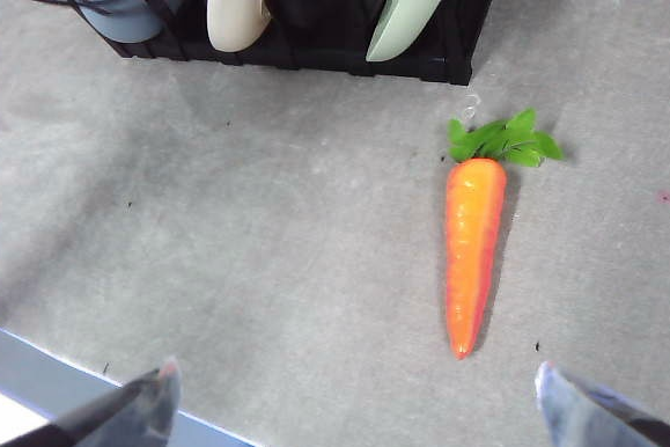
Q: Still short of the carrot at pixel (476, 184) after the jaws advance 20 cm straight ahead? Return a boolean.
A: true
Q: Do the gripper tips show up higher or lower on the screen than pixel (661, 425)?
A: higher
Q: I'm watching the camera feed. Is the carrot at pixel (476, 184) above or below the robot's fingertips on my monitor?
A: above
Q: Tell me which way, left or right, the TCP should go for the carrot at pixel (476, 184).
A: right
